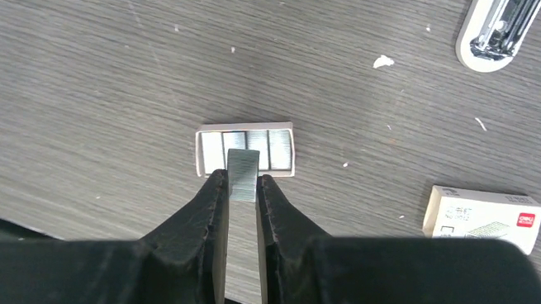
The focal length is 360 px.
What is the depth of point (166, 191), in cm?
23.9
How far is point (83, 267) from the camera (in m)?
0.032
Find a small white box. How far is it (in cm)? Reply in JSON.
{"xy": [482, 218], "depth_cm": 19.6}
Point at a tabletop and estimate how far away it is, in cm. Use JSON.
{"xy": [69, 60], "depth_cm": 21.9}
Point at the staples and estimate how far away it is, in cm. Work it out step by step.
Position in the image: (243, 160)
Edge pixels: (240, 201), (243, 148)
Span in the image = sqrt((243 - 240)^2 + (201 - 148)^2) = 53 px
Real span: about 2.2 cm
Depth = focal length * real span / span in the image = 360 * 2.2 / 53 = 14.9 cm
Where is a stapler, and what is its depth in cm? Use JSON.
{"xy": [511, 6], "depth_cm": 16.3}
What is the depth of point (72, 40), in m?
0.214
